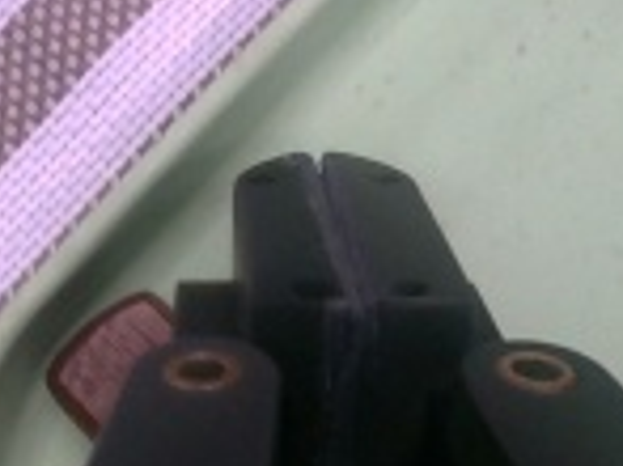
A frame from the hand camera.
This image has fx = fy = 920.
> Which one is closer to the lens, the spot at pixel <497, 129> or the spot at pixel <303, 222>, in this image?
The spot at pixel <303, 222>
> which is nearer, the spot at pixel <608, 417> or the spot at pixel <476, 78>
The spot at pixel <608, 417>
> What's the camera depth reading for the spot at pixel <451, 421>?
3.1 in
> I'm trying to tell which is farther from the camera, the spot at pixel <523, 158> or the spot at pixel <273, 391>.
The spot at pixel <523, 158>
